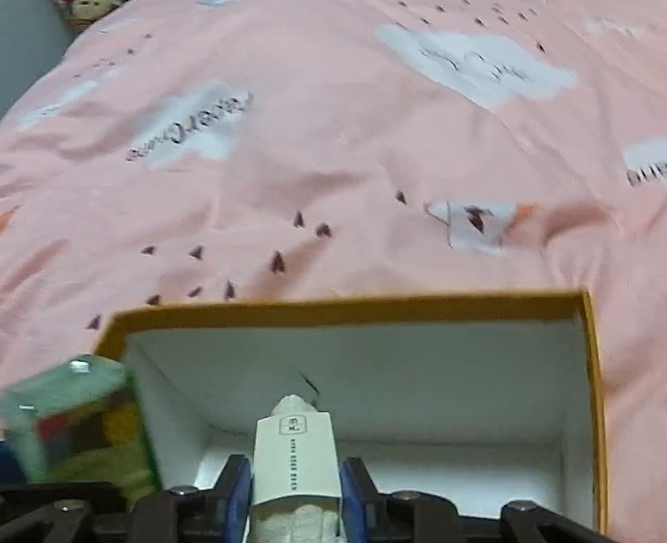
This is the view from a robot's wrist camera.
depth from camera for point 437,336
Report lengths in cm. No need to be exact.
21

Point 308,430 is how far from the camera? Report lengths in cm. No need to be exact.
14

Give the depth of point 174,54 relative to the camera. Report lengths in cm. No need to be exact.
62

What's the depth of point 148,147 in this frame? Report lengths in cm. No need to be exact.
57

